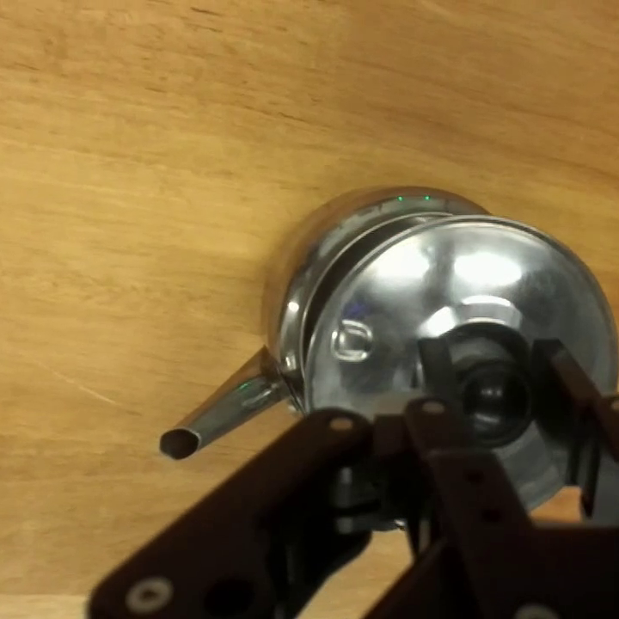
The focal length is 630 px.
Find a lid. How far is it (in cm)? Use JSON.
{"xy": [473, 269], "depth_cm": 17.5}
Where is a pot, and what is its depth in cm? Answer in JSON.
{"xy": [401, 269], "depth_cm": 17.3}
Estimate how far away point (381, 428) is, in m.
0.128
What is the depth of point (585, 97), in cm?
31.1
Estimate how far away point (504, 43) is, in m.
0.296
